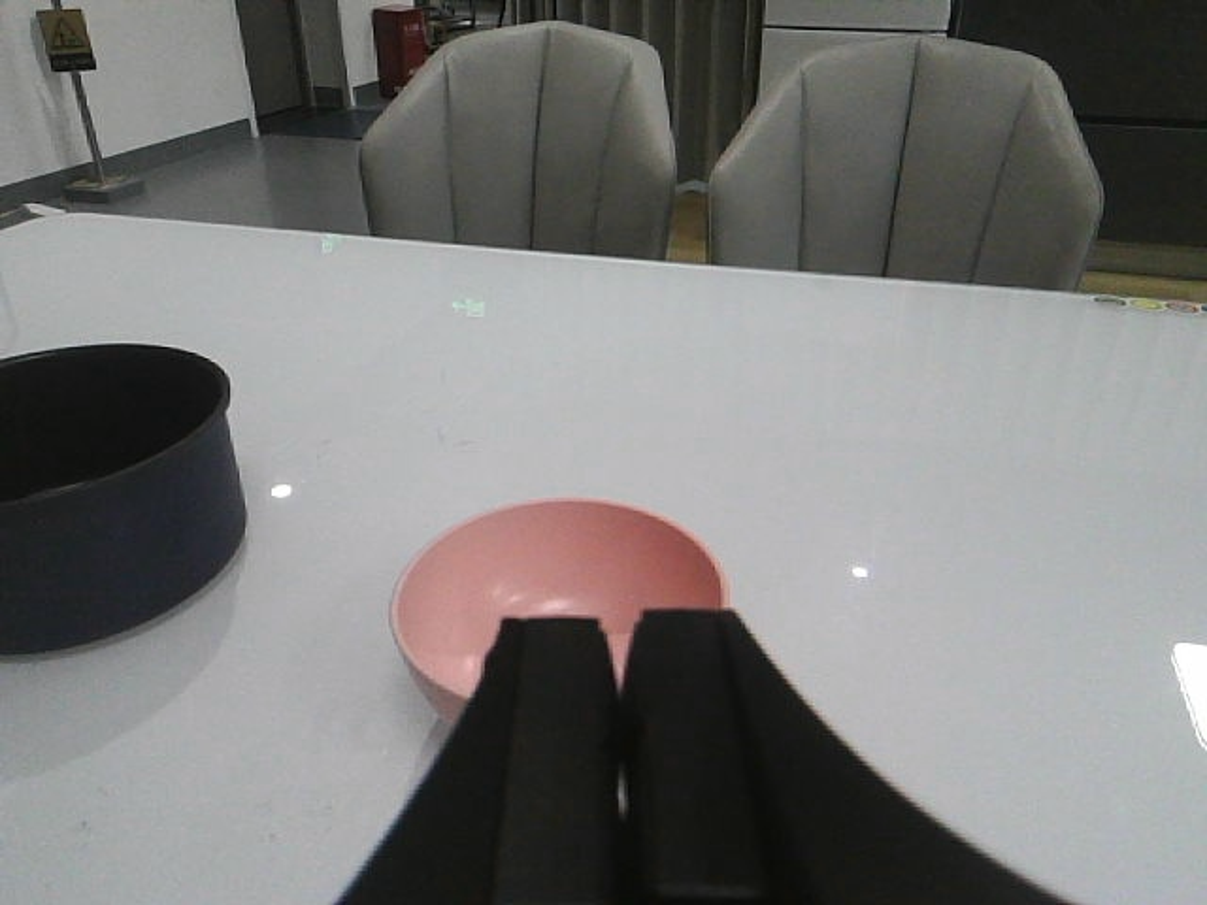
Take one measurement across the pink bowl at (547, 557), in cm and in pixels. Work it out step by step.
Actual span ≈ 13.7 cm
Opposite edges: (394, 635), (708, 554)
Span in the image = √((708 - 394)² + (635 - 554)²) = 324 px
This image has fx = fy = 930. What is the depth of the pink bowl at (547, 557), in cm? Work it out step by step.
Depth = focal length × actual span / span in the image = 930 × 13.7 / 324 = 39.3 cm
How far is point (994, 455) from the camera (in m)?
0.581
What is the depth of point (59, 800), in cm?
35.6
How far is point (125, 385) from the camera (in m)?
0.530
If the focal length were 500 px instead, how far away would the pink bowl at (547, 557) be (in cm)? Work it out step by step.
Depth = focal length × actual span / span in the image = 500 × 13.7 / 324 = 21.1 cm
